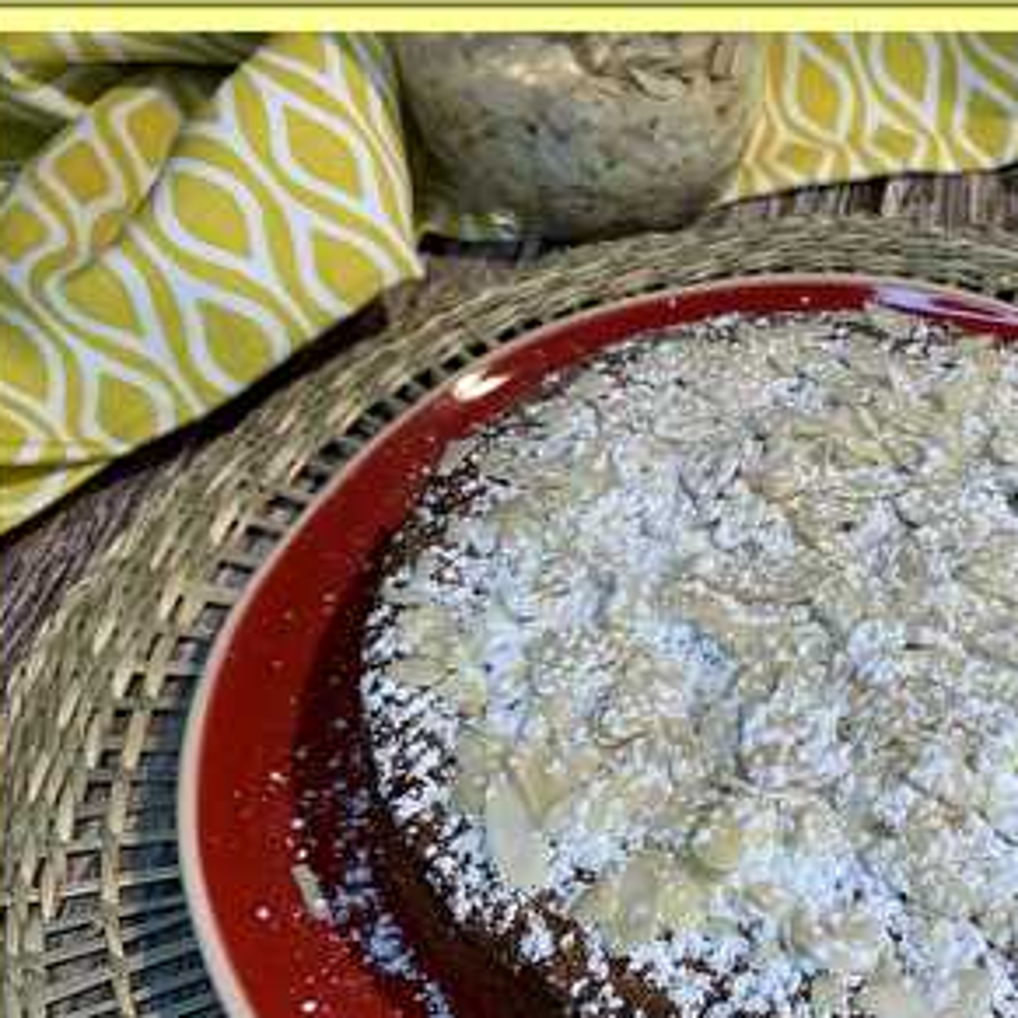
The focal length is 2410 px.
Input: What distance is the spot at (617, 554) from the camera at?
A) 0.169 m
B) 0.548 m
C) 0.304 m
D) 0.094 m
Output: B) 0.548 m
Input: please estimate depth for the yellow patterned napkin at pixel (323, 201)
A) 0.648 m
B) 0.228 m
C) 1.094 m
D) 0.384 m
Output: A) 0.648 m
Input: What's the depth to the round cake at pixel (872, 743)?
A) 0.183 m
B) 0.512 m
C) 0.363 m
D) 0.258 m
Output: B) 0.512 m
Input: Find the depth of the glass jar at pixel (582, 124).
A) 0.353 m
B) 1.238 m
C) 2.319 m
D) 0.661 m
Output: D) 0.661 m
